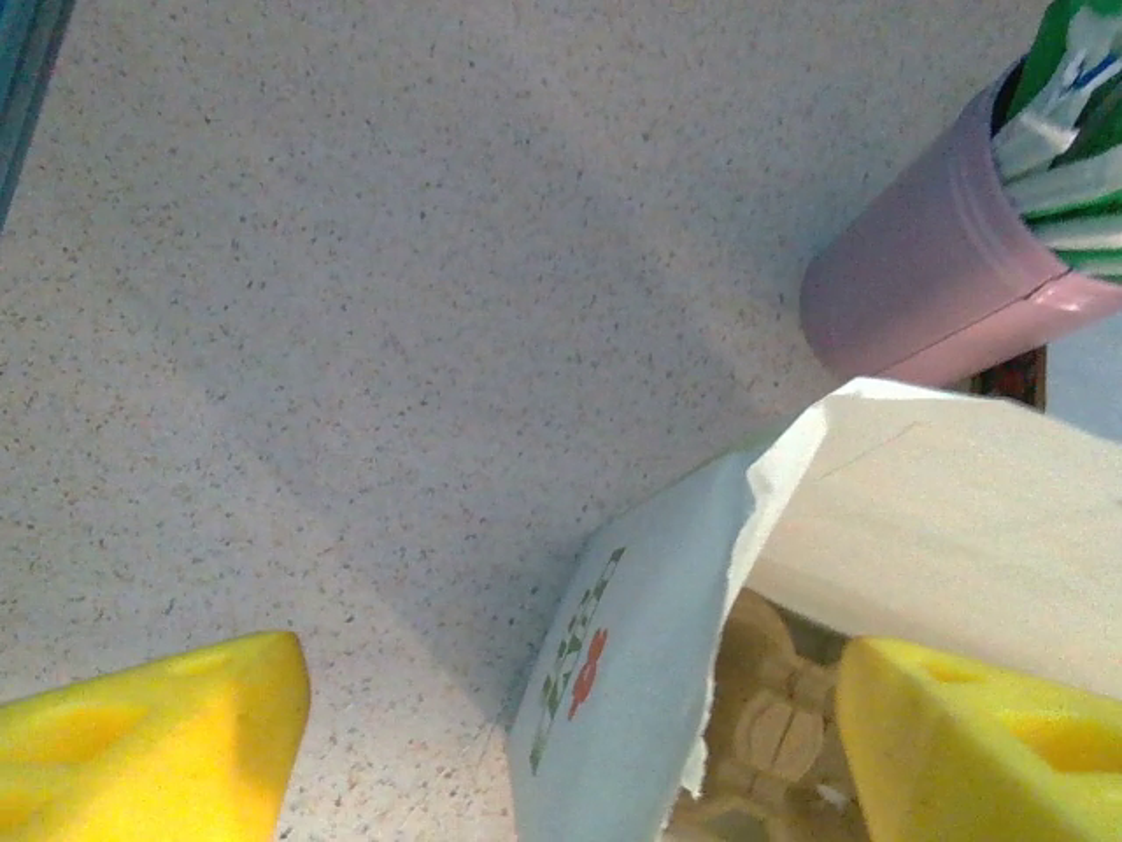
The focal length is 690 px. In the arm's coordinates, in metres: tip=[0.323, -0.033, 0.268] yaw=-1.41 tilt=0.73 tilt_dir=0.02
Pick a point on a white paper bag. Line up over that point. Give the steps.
White paper bag: at (949, 521)
Going straight down, the gripper lands at: (509, 614)
Error right in the picture ≈ 0.095 m
Error up in the picture ≈ 0.026 m
Picture right, in the arm's axes = (cos(yaw), sin(yaw)) = (cos(-1.41), sin(-1.41)) = (0.160, -0.987)
Picture up, in the arm's axes = (-sin(yaw), cos(yaw)) = (0.987, 0.160)
Move = error right × picture right + error up × picture up = 0.095 × (0.160, -0.987) + 0.026 × (0.987, 0.160) = (0.041, -0.090) m
New position = tip + move = (0.323, -0.033) + (0.041, -0.090) = (0.364, -0.123) m
Length of the move = √(0.041² + (-0.090)²) = 0.099 m
Already lined up (within 0.02 m)? 0.099 ≥ 0.02, so no
